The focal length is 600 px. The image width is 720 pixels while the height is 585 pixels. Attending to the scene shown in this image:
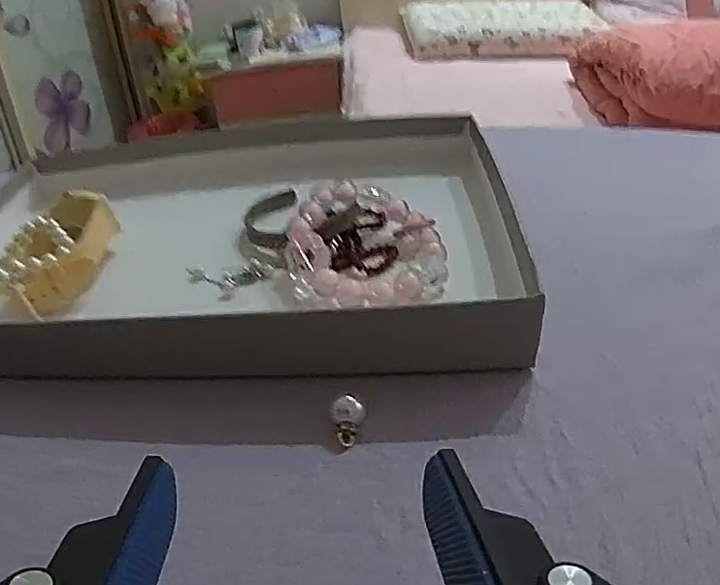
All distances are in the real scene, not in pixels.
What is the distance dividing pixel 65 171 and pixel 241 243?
0.593 feet

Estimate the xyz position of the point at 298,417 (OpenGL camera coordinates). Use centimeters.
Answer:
(-2.3, -4.6, -21.8)

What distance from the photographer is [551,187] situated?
358 millimetres

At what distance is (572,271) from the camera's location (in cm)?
28.3

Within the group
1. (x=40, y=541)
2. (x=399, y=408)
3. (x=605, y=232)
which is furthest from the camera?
(x=605, y=232)

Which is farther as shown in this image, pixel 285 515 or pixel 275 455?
pixel 275 455

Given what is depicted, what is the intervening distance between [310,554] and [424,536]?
1.40 inches

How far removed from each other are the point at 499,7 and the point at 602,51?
0.743 metres

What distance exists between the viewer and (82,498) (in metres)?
0.190

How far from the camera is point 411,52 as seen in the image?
1.778 meters

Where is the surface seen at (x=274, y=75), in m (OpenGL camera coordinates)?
(-0.271, 0.718, -1.871)

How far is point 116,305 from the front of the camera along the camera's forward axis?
0.288 meters

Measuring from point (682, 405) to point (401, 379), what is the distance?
11.3 centimetres

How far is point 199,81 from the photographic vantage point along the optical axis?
1.969 metres

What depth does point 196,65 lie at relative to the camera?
6.313ft

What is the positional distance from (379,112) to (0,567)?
132.6 centimetres

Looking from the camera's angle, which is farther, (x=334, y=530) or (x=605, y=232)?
(x=605, y=232)

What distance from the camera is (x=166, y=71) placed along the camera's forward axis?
1.968 meters

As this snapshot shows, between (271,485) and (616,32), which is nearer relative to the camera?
(271,485)

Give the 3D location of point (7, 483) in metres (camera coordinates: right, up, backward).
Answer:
(-0.136, -0.074, -0.195)

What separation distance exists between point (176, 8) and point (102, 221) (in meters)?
1.921

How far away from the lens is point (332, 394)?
22.7cm

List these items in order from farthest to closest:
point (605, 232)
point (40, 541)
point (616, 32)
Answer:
point (616, 32)
point (605, 232)
point (40, 541)
